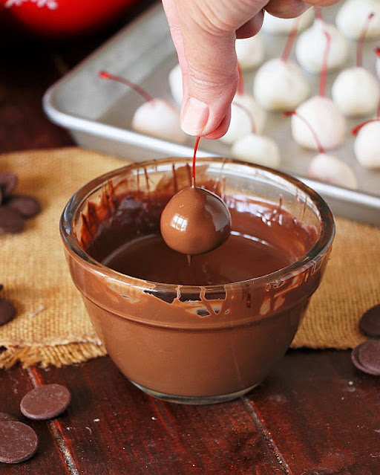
What's your best estimate of how long the clear glass bowl rim is?
(A) 2.1 in
(B) 4.2 in
=> (B) 4.2 in
need width of the chocolate covered cherry
(A) 0.5 in
(B) 1.1 in
(C) 2.3 in
(D) 5.1 in
=> (B) 1.1 in
Please check if the white coated cherry ball at (x=319, y=123)'s width goes beyond 0.7 in.
(A) No
(B) Yes
=> (B) Yes
The white coated cherry ball at (x=319, y=123) or the chocolate covered cherry, which one's closer?
(A) the white coated cherry ball
(B) the chocolate covered cherry
=> (B) the chocolate covered cherry
Give me the depth of the clear glass bowl rim.
(A) 33.4 in
(B) 15.8 in
=> (B) 15.8 in
